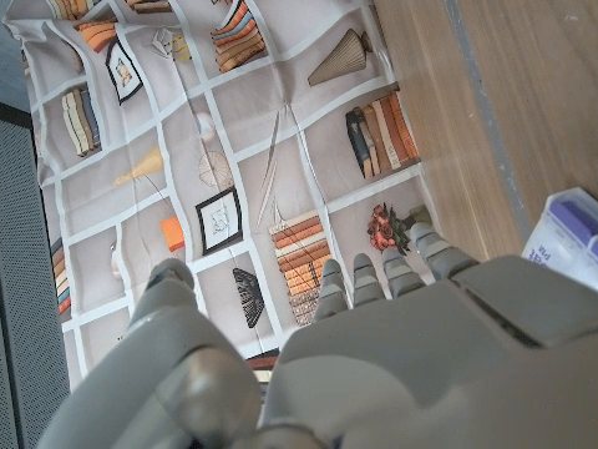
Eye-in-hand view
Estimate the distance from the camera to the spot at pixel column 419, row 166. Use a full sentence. The picture puts the spot at pixel column 419, row 166 at a depth of 0.494 metres.
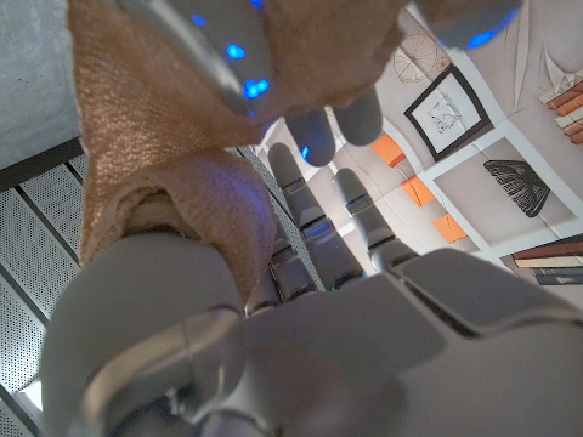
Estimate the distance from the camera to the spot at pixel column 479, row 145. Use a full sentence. The picture puts the spot at pixel column 479, row 145 at a depth of 0.479 metres.
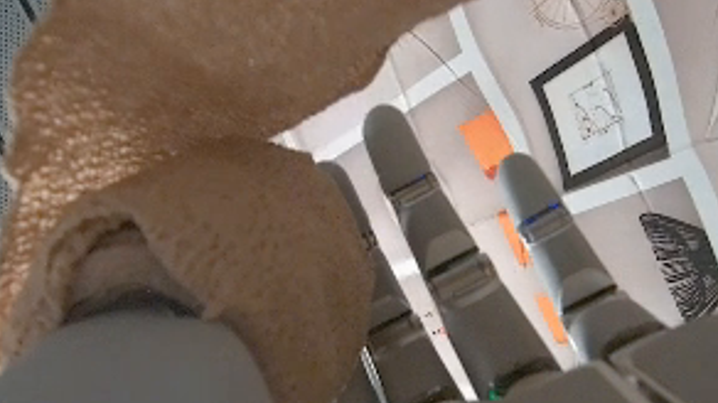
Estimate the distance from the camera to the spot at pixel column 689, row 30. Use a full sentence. The picture puts the spot at pixel column 689, row 30 at a depth of 0.443 metres.
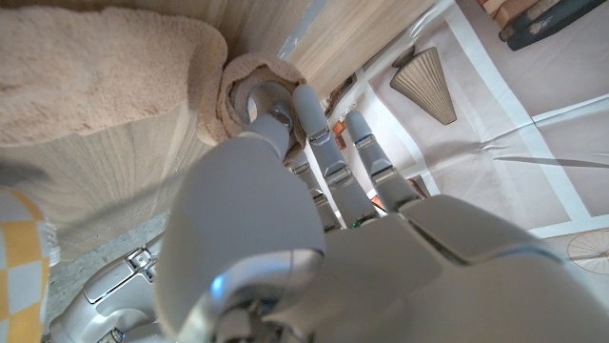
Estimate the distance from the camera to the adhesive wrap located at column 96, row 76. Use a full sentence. The picture puts the adhesive wrap located at column 96, row 76 at a depth of 0.091 metres.
